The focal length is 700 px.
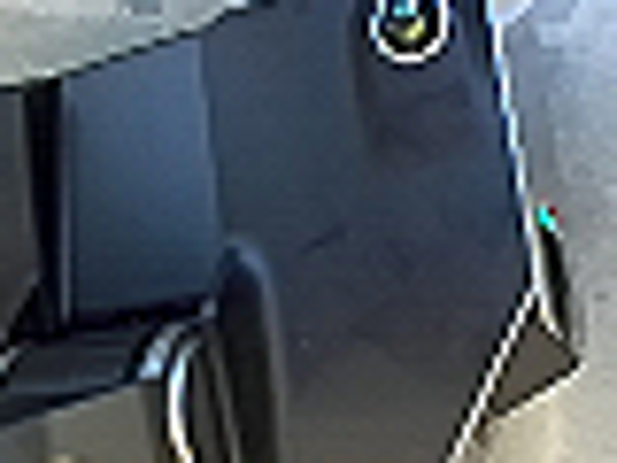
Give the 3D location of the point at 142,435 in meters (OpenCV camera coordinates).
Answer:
(-0.104, 0.128, 0.432)

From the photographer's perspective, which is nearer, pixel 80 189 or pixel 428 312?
pixel 428 312

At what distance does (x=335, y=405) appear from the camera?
19.29 inches

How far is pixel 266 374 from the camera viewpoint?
0.50 metres

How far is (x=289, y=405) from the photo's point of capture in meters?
0.50

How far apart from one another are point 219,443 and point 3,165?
1.147 ft

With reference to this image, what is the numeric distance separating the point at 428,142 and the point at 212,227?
0.19 metres

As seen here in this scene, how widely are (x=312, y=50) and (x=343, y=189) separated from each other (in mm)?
107

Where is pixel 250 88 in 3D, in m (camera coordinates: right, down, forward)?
(-0.045, -0.110, 0.538)

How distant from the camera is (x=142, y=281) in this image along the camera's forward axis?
60.0 cm

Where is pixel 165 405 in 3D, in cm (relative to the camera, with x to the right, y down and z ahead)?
(-9.3, 11.3, 44.9)

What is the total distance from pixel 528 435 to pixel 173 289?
0.42 m

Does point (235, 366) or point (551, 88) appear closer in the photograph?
point (235, 366)

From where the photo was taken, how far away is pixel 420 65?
48.5 centimetres

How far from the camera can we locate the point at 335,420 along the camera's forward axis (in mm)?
489

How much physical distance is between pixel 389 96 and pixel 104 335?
0.910 feet

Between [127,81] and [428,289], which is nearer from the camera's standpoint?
[428,289]

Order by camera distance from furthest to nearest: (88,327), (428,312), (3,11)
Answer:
(3,11) > (88,327) > (428,312)

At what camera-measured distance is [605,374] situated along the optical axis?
0.71 meters

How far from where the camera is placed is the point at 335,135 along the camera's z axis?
0.51m

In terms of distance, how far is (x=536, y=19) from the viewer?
69.2 cm

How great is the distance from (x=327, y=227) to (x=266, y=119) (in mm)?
98

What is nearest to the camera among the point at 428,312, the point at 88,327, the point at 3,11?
the point at 428,312
